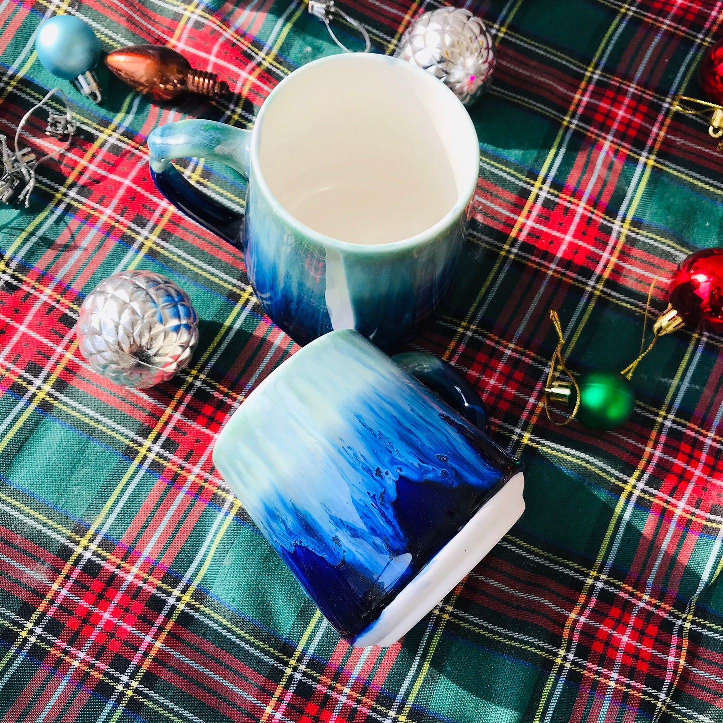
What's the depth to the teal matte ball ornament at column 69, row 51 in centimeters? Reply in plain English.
The camera sees the teal matte ball ornament at column 69, row 51 at a depth of 47.7 cm.
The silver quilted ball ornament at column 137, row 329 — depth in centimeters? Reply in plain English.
The camera is separated from the silver quilted ball ornament at column 137, row 329 by 43.3 cm.
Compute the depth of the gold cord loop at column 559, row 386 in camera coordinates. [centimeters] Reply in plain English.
By my estimate, the gold cord loop at column 559, row 386 is 45.6 cm from the camera.
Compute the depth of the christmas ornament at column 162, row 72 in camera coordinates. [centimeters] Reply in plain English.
The depth of the christmas ornament at column 162, row 72 is 48.0 cm.
